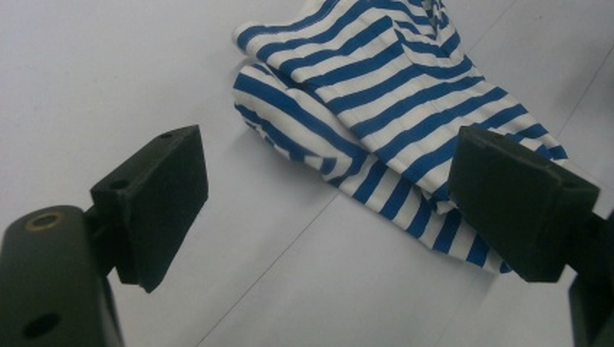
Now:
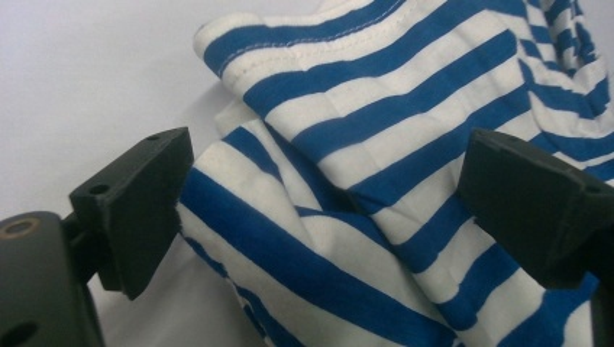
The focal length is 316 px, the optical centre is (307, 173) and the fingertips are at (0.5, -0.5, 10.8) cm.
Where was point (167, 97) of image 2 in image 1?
[217, 70]
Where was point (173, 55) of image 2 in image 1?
[218, 50]
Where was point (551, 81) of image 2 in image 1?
[416, 39]
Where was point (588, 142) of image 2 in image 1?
[444, 69]
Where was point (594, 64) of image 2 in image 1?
[444, 30]
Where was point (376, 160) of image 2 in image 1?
[319, 70]
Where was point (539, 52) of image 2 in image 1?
[416, 28]
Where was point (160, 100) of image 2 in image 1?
[213, 71]
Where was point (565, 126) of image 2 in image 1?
[427, 61]
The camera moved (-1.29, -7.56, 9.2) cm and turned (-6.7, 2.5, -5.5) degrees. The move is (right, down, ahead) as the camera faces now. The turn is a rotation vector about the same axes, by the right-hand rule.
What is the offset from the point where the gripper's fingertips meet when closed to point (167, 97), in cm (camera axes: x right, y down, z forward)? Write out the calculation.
In image 1: (217, 70)
Lens distortion: small
Without the rotation = (217, 70) rotated by (6.7, -2.5, 5.5) degrees = (210, 16)
Parallax in y = 16 - 97 = -81 px
Pixels from centre = 16 - 173 = -157 px
Depth = (focal length * move down - pixels from centre * move ahead) / parallax = (316 * (-7.56) - (-157) * 9.2) / (-81) = (-2388.96 - (-1444.4)) / (-81) = -944.56 / (-81) = 11.7 cm
Right of the camera = (x - centre x) * depth / focal length = (167 - 307) * 11.7 / 316 = -5.2 cm
Down from the camera = (y - centre y) * depth / focal length = (97 - 173) * 11.7 / 316 = -2.8 cm
Offset = (right, down, depth) - fingertips = (-5.2, -2.8, 11.7) - (0.5, -0.5, 10.8) = (-5.7, -2.3, 0.9) cm
If I closed now, would that point be between the fingertips? no
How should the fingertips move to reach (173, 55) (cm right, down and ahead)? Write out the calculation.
In image 1: (218, 50)
Lens distortion: small
Without the rotation = (218, 50) rotated by (6.7, -2.5, 5.5) degrees = (212, -6)
Parallax in y = -6 - 55 = -61 px
Pixels from centre = -6 - 173 = -179 px
Depth = (focal length * move down - pixels from centre * move ahead) / parallax = (316 * (-7.56) - (-179) * 9.2) / (-61) = (-2388.96 - (-1646.8)) / (-61) = -742.16 / (-61) = 12.2 cm
Right of the camera = (x - centre x) * depth / focal length = (173 - 307) * 12.2 / 316 = -5.2 cm
Down from the camera = (y - centre y) * depth / focal length = (55 - 173) * 12.2 / 316 = -4.6 cm
Offset = (right, down, depth) - fingertips = (-5.2, -4.6, 12.2) - (0.5, -0.5, 10.8) = (-5.7, -4.1, 1.4) cm
If I closed now, would that point be between the fingertips? no
